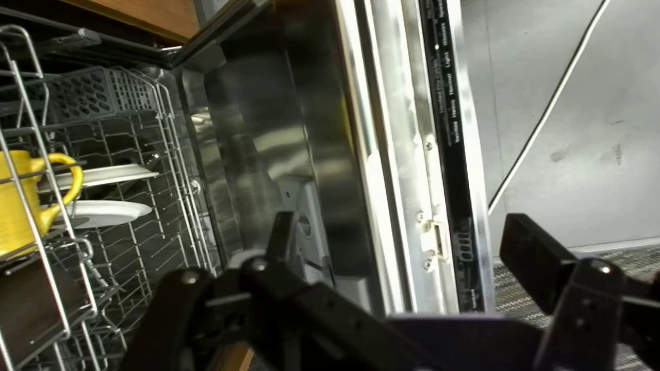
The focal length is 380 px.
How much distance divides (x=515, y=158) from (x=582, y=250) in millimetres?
344

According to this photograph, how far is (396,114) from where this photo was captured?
0.30 meters

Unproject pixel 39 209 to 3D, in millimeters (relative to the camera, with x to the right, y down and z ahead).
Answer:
(-294, 24, 382)

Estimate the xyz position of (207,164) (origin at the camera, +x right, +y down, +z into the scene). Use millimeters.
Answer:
(-252, -43, 775)

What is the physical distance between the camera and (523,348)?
0.08 meters

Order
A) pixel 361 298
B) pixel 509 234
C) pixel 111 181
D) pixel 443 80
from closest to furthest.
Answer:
pixel 509 234 → pixel 443 80 → pixel 361 298 → pixel 111 181

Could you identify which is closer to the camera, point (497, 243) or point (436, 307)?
point (436, 307)

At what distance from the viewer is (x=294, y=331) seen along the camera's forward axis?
9.1 cm

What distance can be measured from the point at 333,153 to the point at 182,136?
518 millimetres

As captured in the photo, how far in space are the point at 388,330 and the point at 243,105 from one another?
1.817 ft

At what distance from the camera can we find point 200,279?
0.343ft

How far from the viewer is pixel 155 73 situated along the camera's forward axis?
729mm

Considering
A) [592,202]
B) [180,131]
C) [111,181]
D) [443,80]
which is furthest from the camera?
[592,202]

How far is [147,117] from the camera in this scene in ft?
2.40

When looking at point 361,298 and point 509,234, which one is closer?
point 509,234

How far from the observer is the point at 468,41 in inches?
38.18

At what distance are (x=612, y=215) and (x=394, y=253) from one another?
1.04 metres

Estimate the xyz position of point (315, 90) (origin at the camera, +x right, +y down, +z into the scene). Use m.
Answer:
(-0.014, -0.088, 0.351)

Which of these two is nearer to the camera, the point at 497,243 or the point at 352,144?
the point at 352,144

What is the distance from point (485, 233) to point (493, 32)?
807mm

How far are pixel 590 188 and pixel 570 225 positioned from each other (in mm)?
116

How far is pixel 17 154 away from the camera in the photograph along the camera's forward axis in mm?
365

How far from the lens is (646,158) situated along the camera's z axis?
3.346 ft
